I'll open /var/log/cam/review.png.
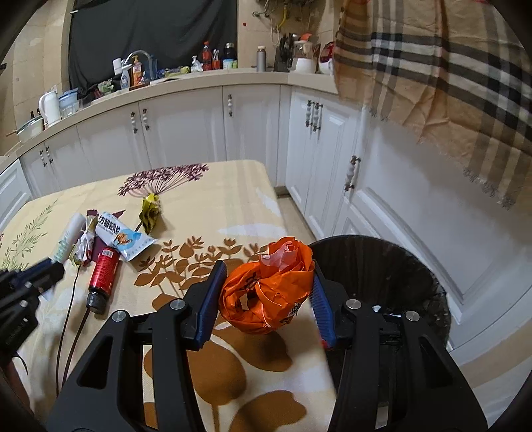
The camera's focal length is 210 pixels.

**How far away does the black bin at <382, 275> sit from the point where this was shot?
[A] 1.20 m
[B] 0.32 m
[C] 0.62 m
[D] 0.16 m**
B

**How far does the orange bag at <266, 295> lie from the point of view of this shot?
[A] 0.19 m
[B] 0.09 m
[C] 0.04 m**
B

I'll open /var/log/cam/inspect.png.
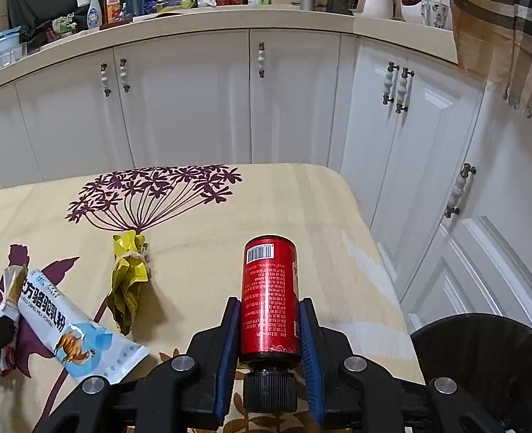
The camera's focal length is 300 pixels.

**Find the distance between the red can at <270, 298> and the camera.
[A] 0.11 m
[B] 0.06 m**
A

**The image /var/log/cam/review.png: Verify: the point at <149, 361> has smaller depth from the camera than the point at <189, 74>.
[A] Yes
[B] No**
A

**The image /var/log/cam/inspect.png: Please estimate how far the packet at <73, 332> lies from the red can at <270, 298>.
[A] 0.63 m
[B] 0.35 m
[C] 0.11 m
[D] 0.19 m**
C

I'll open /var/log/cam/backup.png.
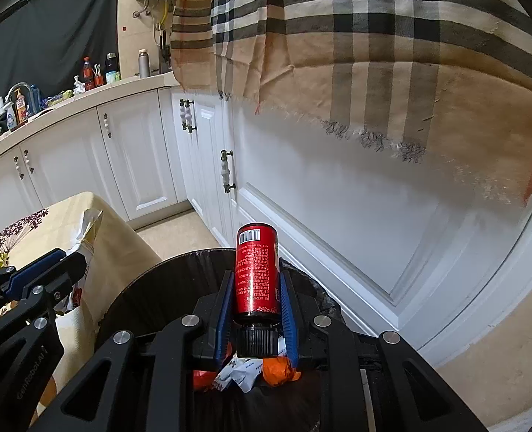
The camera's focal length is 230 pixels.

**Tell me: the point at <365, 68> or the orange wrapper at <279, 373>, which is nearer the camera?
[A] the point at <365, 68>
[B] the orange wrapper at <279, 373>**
A

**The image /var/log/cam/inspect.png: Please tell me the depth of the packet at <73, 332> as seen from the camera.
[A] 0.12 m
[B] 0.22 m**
A

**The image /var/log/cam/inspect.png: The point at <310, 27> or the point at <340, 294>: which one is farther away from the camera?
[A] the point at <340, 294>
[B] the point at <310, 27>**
B

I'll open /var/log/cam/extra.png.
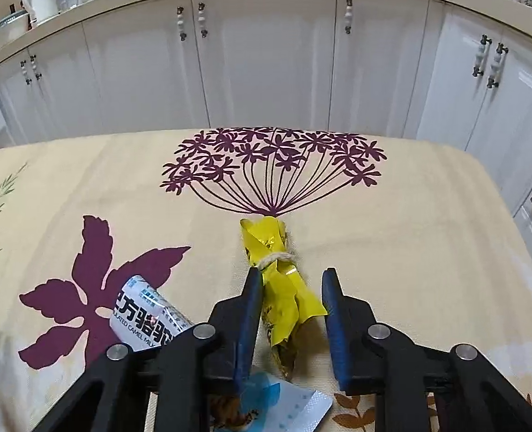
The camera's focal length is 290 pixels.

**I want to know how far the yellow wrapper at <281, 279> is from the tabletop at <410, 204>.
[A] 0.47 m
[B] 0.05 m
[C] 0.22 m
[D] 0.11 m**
D

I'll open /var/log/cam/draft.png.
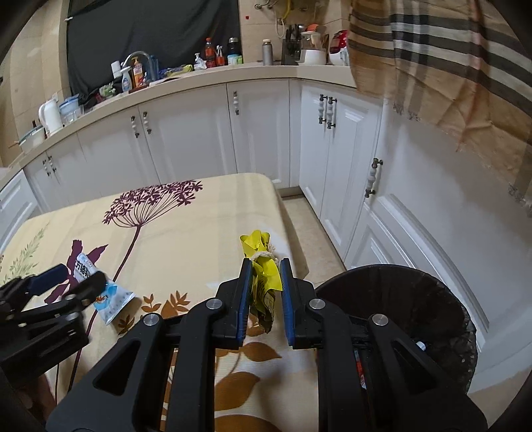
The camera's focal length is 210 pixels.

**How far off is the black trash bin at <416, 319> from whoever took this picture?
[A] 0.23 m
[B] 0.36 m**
A

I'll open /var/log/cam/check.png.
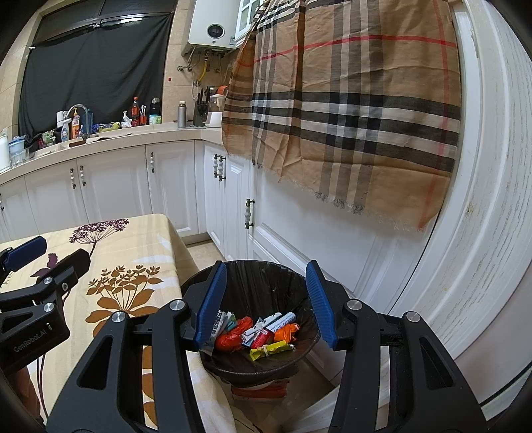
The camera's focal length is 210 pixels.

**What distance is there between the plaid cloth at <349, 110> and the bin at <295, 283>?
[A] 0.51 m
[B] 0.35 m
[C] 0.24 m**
B

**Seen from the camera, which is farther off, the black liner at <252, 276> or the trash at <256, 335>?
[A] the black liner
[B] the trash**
A

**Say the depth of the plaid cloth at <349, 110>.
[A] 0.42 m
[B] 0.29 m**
B

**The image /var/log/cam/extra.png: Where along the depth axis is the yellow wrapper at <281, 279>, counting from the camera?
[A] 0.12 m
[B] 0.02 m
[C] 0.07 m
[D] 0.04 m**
A

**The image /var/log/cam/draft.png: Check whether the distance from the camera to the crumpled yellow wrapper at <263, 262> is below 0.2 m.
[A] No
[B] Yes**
B

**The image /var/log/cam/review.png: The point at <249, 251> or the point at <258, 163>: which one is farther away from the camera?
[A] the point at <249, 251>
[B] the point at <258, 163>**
B

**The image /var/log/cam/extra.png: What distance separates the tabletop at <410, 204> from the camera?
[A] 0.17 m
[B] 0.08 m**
A

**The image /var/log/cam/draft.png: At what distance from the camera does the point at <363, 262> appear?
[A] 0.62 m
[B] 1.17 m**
A

